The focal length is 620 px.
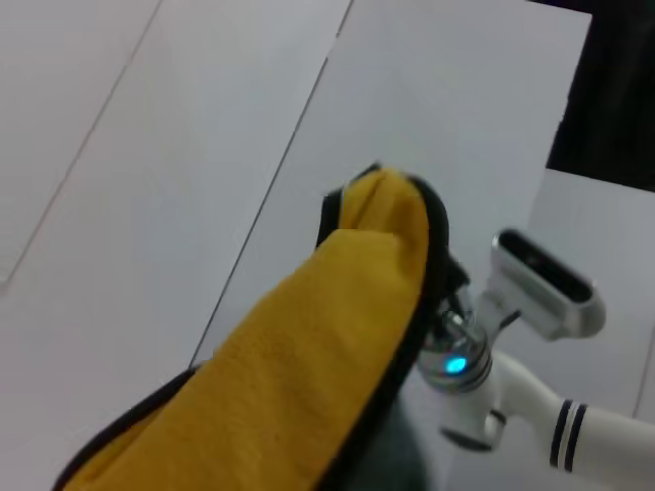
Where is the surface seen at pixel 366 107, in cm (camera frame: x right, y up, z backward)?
(6.8, 20.8, -92.5)

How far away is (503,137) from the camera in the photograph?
0.905m

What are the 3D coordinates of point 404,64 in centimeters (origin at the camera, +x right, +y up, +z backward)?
(12.8, 28.0, -95.3)

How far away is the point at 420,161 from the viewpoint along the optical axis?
0.893 metres

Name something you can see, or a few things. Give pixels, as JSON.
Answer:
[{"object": "blue light", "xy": [454, 363]}]

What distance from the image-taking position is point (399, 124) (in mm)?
916

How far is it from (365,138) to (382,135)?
24mm

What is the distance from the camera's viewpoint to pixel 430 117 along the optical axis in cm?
92.0

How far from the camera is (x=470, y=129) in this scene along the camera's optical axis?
2.989 feet

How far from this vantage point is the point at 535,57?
954mm

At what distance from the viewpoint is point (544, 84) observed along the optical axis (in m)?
0.936

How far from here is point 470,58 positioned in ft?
3.135
